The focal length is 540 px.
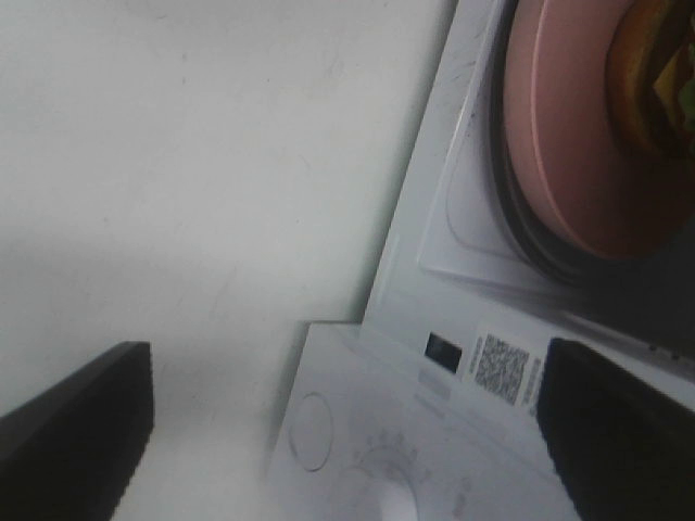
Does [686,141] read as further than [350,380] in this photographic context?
Yes

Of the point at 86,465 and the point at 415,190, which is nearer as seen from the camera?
the point at 86,465

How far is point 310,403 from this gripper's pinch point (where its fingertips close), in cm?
16.9

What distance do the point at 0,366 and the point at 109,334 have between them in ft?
0.142

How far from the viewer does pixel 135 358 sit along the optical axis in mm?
109

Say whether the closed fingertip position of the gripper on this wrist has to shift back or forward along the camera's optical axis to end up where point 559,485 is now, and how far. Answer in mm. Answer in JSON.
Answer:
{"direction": "forward", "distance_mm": 44}

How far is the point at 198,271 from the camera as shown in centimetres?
27.1

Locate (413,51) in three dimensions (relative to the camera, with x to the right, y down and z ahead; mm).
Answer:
(38, -108, 311)

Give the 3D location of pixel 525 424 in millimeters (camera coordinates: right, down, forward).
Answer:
(58, 60, 178)

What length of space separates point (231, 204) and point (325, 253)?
2.51 inches

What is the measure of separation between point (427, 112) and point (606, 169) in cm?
11.1

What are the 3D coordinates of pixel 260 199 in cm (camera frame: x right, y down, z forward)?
(-4.5, -2.1, 28.1)

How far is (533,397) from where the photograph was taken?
0.177 metres

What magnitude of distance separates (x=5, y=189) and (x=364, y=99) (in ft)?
0.581

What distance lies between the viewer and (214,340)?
28.4 cm

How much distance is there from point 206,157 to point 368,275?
0.121 m

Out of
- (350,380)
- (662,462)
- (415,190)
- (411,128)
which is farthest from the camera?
(411,128)

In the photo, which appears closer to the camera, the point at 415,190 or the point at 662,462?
the point at 662,462

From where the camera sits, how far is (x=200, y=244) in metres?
0.269

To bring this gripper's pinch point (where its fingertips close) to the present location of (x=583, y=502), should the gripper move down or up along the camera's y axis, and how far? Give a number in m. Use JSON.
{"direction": "down", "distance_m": 0.019}

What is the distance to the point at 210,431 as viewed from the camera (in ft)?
0.965

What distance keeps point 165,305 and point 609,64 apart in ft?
0.887

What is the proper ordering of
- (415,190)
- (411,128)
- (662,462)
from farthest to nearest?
(411,128) → (415,190) → (662,462)

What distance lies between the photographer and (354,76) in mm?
295

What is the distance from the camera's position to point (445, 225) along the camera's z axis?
0.921ft

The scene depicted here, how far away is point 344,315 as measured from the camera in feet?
1.071

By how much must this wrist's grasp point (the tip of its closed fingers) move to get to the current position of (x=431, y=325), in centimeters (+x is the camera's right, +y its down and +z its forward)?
(3.4, 0.3, 10.1)
